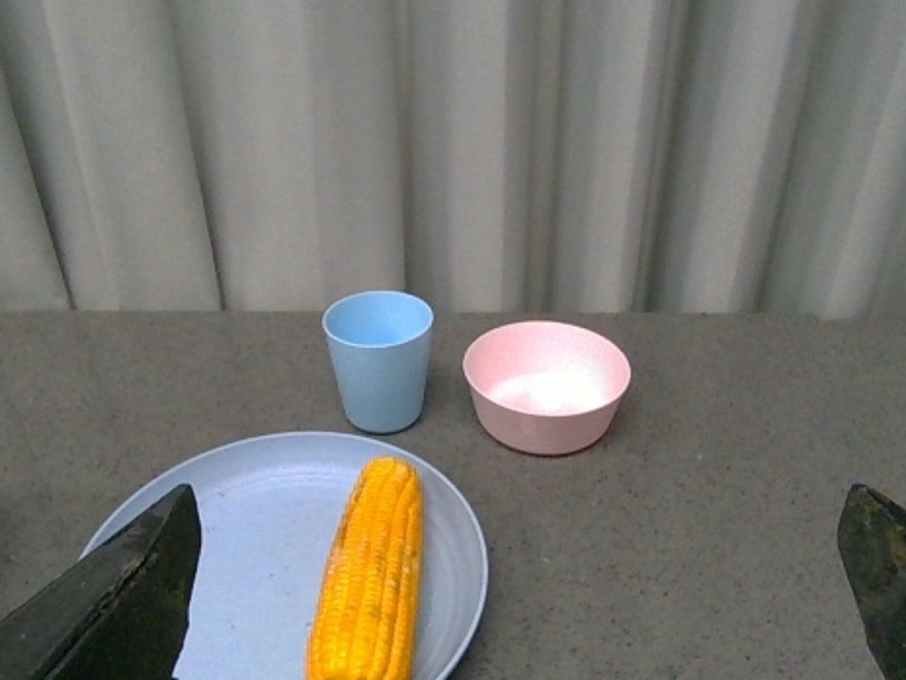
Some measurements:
Question: Find the light-blue cup in the camera frame (x right, y up, z backward) and report its coordinates in m.
Answer: -0.048, 0.001, -0.581

